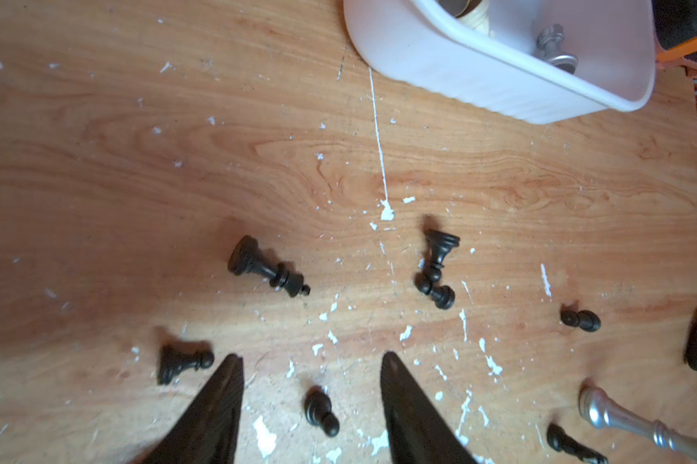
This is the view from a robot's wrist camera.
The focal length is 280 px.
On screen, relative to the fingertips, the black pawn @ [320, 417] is lower.
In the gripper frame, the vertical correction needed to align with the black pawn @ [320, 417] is 2.7 inches down.
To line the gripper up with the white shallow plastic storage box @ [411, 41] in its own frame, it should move 2.1 inches right and 3.8 inches up.
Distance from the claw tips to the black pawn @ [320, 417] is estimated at 2.9 inches.
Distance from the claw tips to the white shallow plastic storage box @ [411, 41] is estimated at 6.1 inches.
